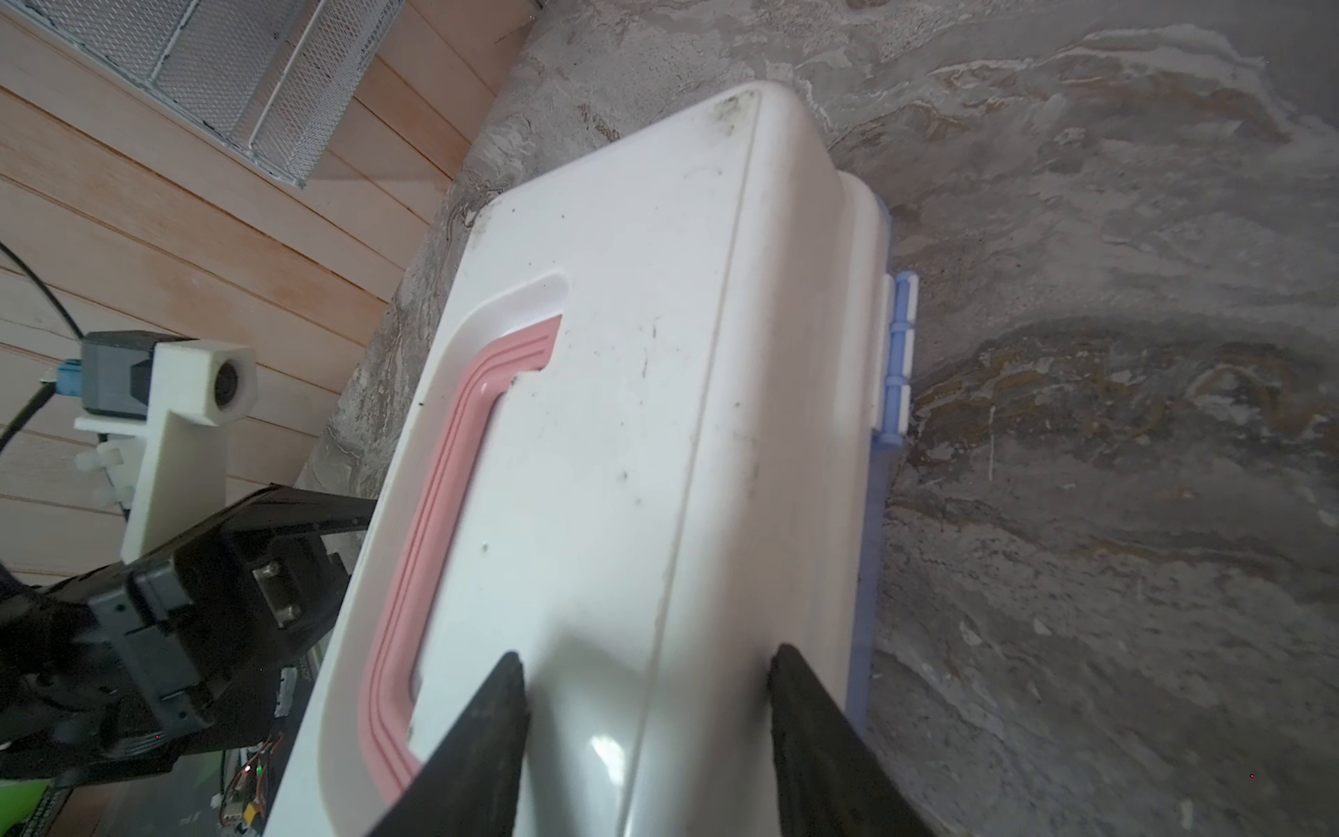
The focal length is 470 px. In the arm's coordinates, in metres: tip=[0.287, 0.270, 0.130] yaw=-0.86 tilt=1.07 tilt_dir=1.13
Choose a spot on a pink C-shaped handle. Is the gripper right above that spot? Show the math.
Pink C-shaped handle: pixel (523, 353)
Going straight down, the gripper lands at: (631, 678)
Offset right in the picture ≈ -0.037 m
Offset up in the picture ≈ 0.083 m
Picture right, in the arm's axes = (cos(yaw), sin(yaw)) = (cos(-0.86), sin(-0.86)) = (0.652, -0.758)
Picture up, in the arm's axes = (-sin(yaw), cos(yaw)) = (0.758, 0.652)
Move = offset right · picture right + offset up · picture up = -0.037 · (0.652, -0.758) + 0.083 · (0.758, 0.652) = (0.039, 0.082) m
Goal = tip + move = (0.287, 0.270) + (0.039, 0.082) = (0.326, 0.352) m
Length of the move = √(0.039² + 0.082²) = 0.091 m
Lined up (within 0.02 m)? 0.091 ≥ 0.02, so no
